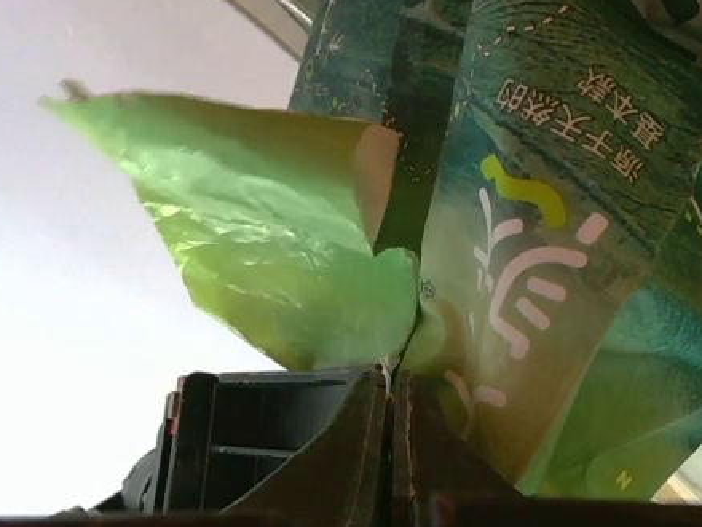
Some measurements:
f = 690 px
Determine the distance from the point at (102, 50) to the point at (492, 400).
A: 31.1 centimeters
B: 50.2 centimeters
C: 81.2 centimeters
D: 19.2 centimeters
C

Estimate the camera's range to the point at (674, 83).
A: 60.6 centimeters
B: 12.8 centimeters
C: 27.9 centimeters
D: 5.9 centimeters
B

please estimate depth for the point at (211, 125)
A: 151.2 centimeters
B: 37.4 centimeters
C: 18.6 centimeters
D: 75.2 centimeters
C

